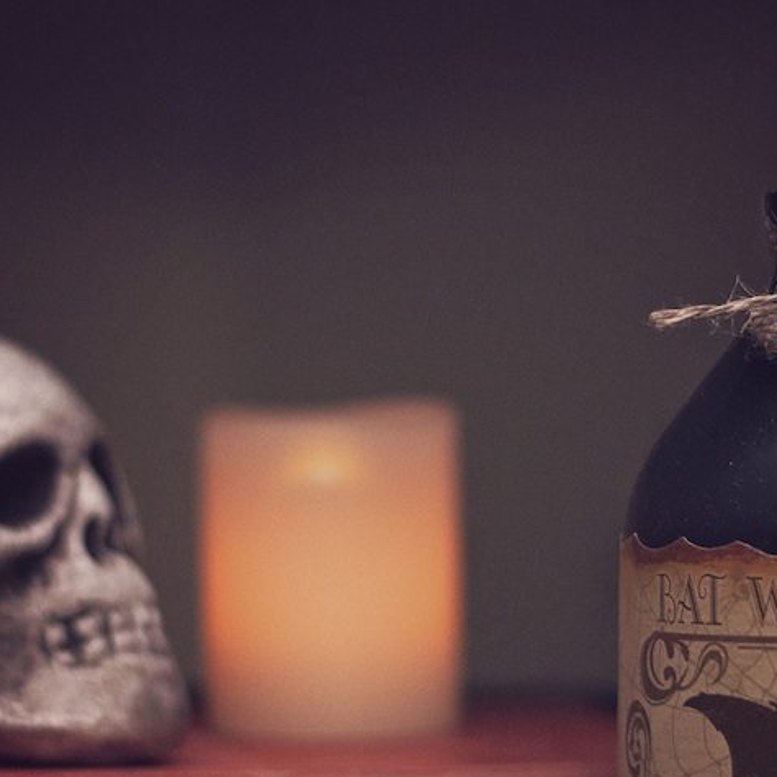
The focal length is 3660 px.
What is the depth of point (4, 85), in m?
0.993
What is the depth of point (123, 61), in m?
1.008
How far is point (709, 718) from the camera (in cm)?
66.2
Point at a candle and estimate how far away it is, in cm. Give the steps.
Position in the image: (332, 571)
Edge pixels: (332, 408), (332, 736)
Size in pixels = 736 − 408 = 328 px
Real size ≈ 7.4 cm
Distance from the camera = focal length × real size ÷ size in pixels = 3660 × 7.4 ÷ 328 = 82.6 cm
